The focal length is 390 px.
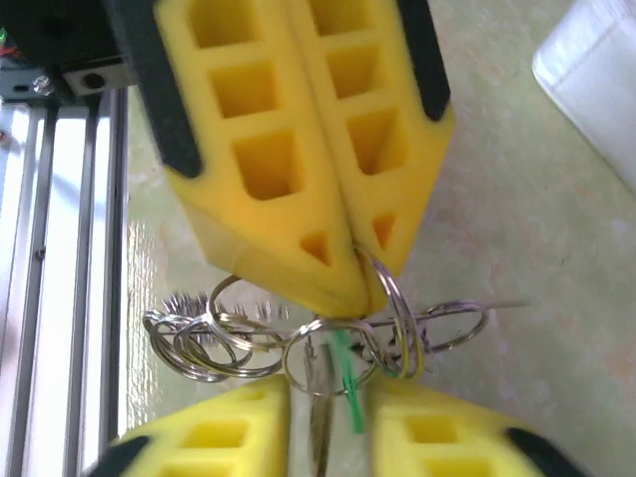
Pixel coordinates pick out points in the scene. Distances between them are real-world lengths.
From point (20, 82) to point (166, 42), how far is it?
1.083ft

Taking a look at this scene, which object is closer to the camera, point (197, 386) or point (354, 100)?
point (354, 100)

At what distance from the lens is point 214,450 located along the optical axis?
0.061 meters

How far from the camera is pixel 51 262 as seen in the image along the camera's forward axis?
265 mm

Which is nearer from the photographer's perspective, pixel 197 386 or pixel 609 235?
pixel 197 386

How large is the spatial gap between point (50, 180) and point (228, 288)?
6.14 inches

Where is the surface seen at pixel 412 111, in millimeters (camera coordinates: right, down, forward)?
(16, -22, 67)

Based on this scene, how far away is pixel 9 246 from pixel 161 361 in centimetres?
13.2

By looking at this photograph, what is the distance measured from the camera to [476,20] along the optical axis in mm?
397

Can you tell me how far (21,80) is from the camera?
0.979 feet

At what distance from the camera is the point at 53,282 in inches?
10.26

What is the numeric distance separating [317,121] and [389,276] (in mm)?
28

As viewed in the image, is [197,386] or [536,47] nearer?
[197,386]

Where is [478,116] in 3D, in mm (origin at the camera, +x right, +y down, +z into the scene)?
(147, -112, 352)

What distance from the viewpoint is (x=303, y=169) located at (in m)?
0.063

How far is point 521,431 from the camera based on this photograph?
0.064 meters

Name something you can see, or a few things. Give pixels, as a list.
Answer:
- keyring (327, 343)
- silver key (319, 438)

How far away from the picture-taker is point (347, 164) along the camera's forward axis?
64mm
